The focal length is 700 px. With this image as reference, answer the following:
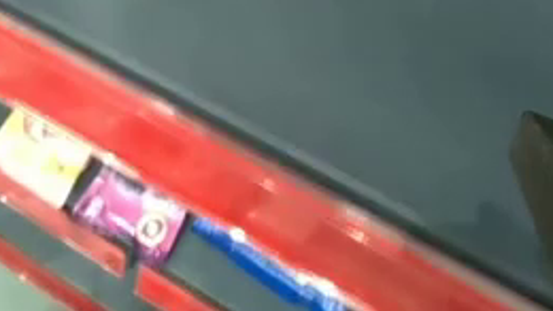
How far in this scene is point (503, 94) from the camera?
284 mm

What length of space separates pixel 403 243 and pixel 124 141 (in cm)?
12.4

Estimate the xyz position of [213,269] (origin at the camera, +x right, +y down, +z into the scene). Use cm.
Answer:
(-6.2, 10.9, 67.1)

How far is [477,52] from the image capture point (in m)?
0.29

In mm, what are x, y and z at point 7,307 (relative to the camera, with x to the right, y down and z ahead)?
(-451, 255, 1130)

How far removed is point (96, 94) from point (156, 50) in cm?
3.2

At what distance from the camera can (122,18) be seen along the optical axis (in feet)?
0.97

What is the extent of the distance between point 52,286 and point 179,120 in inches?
35.26

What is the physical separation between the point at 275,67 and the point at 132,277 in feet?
1.56

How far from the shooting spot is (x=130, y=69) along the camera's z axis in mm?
286

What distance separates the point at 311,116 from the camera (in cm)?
27.7

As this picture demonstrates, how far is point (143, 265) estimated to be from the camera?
2.219 feet

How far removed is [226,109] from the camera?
0.28m

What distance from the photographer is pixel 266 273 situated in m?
0.65

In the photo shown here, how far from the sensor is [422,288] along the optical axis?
0.26 m

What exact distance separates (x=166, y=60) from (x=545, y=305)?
6.54 inches

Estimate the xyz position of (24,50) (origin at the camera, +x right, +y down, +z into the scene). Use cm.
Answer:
(-11.1, -4.6, 30.0)

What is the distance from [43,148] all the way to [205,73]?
0.48 meters
